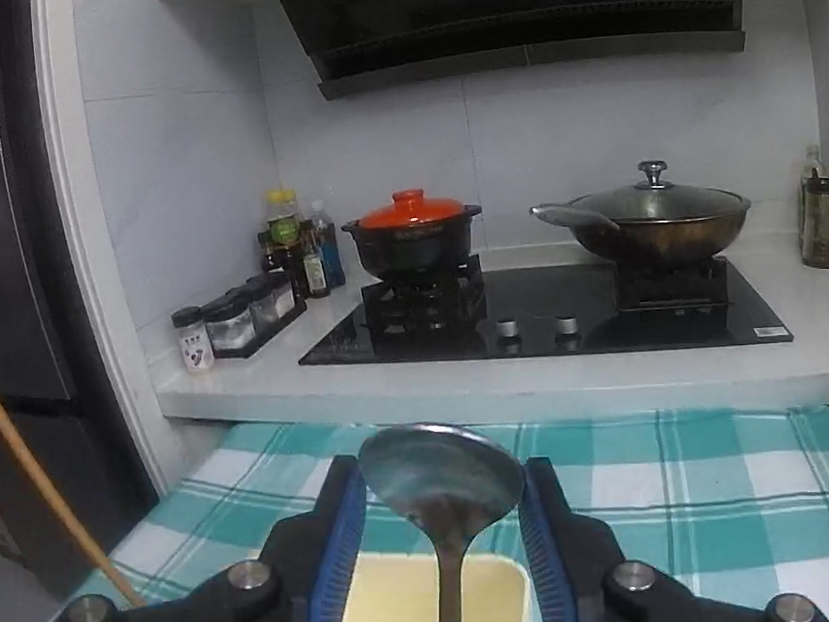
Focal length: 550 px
(1) how far away is the wok at x=654, y=224 from the camera in this shot
Options: 1.274 m | 0.727 m | 2.231 m | 3.908 m
Solution: 0.727 m
(2) distance camera the metal spoon at x=446, y=478
Options: 0.181 m | 0.257 m | 0.127 m | 0.089 m
Solution: 0.127 m
(3) Would you mind estimating how wide the red-lidded pot is?
Options: 0.206 m | 0.144 m
Solution: 0.206 m
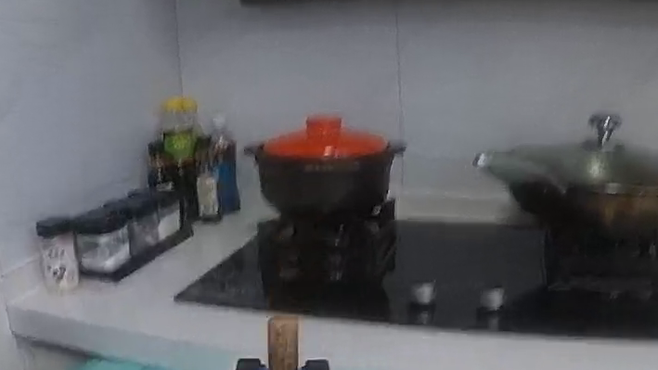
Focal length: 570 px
(4) how far away is the red-lidded pot from the camera in this shot
Options: 0.282 m | 0.476 m | 0.168 m | 0.801 m
Solution: 0.801 m
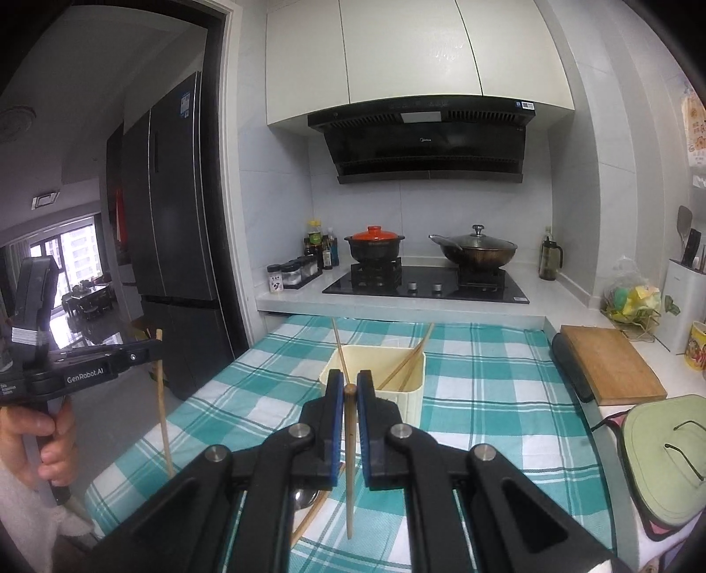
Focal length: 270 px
(5) how far away is the red-lidded pot from the camera in this shot
Options: 0.233 m | 1.034 m | 0.491 m
Solution: 1.034 m
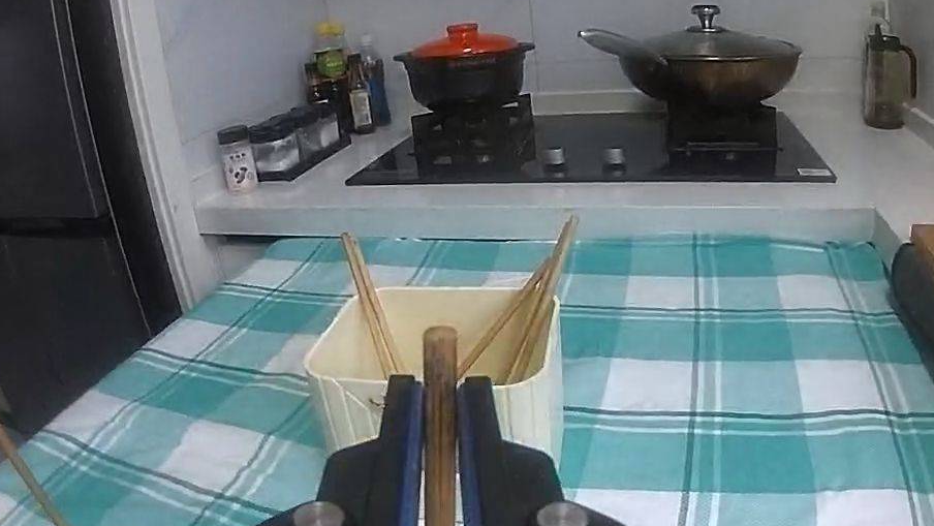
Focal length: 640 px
(6) how far away is the red-lidded pot from the camera in this shot
Options: 0.722 m | 0.505 m | 1.032 m | 0.353 m
Solution: 1.032 m
